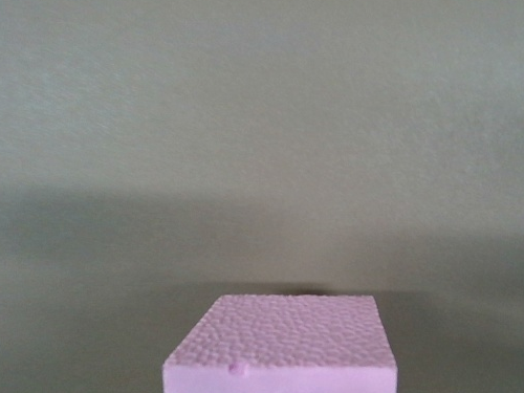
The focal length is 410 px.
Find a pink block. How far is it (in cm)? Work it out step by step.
Pixel: (300, 367)
Endpoints: (163, 368), (396, 373)
Apparent size = sqrt((396 - 163)^2 + (373 - 368)^2) = 233 px
Real size ≈ 5.9 cm
Depth = focal length * real size / apparent size = 410 * 5.9 / 233 = 10.4 cm
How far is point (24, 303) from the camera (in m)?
0.196
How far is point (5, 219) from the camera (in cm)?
18.9
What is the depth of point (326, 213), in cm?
19.5
